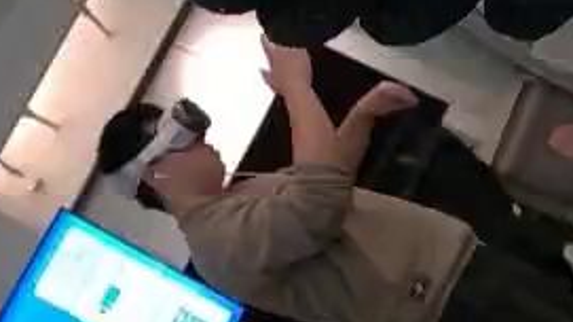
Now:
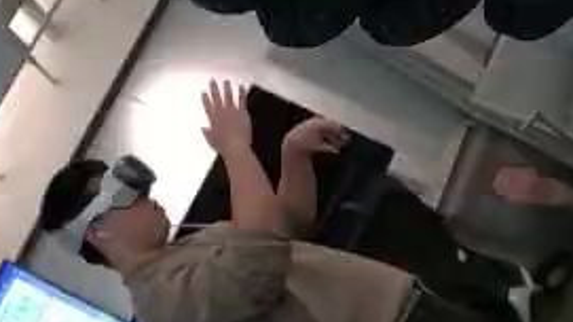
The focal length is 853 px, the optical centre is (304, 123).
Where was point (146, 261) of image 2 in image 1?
[203, 204]
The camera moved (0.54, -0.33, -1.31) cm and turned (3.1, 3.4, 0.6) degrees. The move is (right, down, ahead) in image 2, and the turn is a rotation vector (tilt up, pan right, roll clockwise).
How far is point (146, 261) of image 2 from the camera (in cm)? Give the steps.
Match in image 1: (203, 204)
Lens distortion: small
Corrected for the turn = (203, 204) rotated by (-3.1, -3.4, -0.6) degrees = (151, 253)
Shift in y = 253 − 261 = -8 px, too small to triangulate
Depth by eye ≈ 142.6 cm
